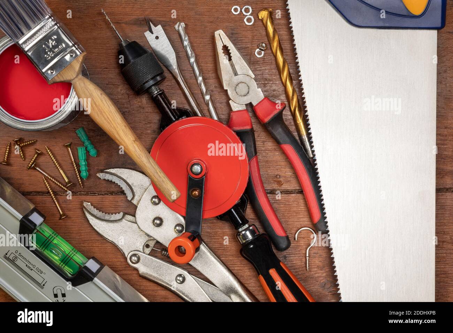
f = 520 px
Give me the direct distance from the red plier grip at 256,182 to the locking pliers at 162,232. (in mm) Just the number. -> 96
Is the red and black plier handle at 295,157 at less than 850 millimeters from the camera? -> yes
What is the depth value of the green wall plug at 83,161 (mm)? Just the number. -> 472
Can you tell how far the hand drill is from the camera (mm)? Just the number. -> 446
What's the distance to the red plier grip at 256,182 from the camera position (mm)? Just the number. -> 465
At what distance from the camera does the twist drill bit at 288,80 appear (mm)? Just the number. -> 472
